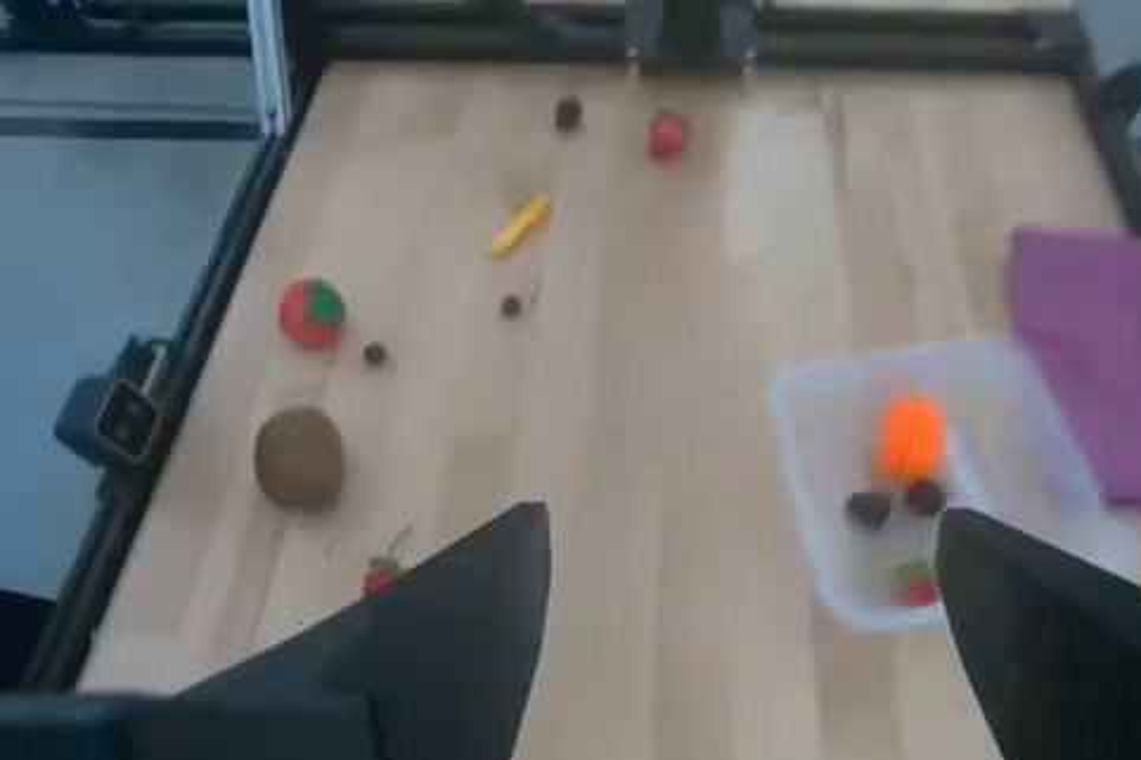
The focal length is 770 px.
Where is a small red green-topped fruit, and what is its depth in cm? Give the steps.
Pixel: (311, 311)
Edge pixels: (312, 278), (312, 349)
Size in the image = 349 - 278 = 71 px
True size ≈ 5.1 cm
Depth = focal length * true size / size in the image = 770 * 5.1 / 71 = 55.3 cm
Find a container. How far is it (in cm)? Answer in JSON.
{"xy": [1016, 474], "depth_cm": 51.0}
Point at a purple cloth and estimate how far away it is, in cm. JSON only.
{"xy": [1094, 318], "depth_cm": 56.8}
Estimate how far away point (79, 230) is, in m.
1.741
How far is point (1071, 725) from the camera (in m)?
0.076
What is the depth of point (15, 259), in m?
1.701
